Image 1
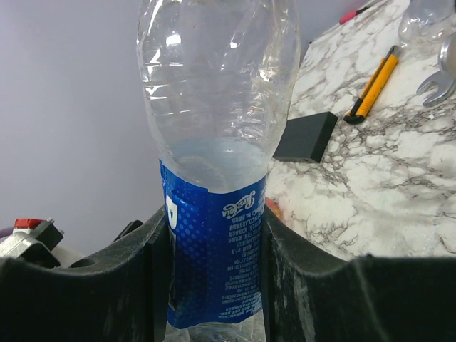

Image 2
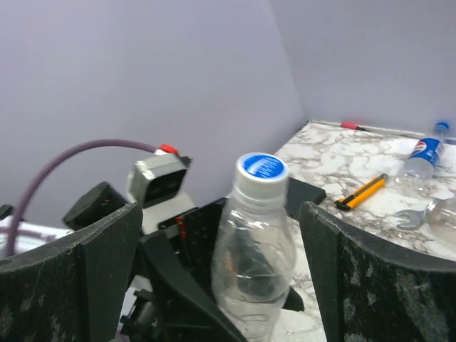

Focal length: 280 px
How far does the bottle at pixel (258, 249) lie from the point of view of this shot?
Approx. 17.4 cm
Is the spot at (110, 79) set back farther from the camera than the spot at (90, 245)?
Yes
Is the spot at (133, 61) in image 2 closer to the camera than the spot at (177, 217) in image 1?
No
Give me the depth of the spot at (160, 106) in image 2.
Approx. 71.9 cm
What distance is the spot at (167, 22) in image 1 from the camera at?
Approx. 9.7 cm
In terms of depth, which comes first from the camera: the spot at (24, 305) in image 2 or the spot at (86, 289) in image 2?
The spot at (24, 305) in image 2
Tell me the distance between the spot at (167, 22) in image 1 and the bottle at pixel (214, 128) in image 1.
Approx. 4.0 cm
